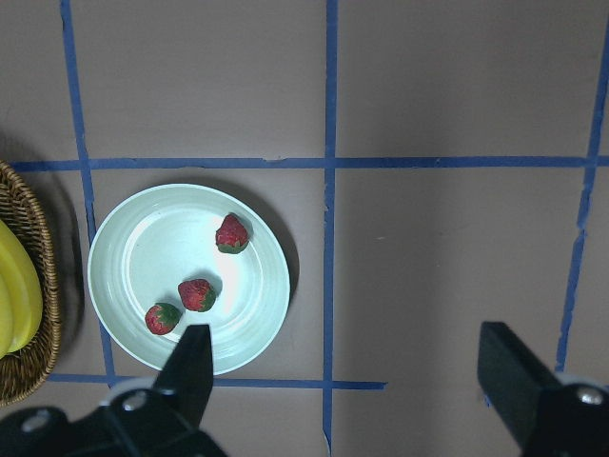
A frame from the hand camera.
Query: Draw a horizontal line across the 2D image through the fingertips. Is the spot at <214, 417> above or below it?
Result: Below.
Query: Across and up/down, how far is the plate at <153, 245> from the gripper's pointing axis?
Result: Left 17.3cm; down 3.6cm.
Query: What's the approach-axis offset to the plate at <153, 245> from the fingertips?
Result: Approx. 27.2cm.
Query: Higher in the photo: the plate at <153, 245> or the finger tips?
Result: The plate at <153, 245>.
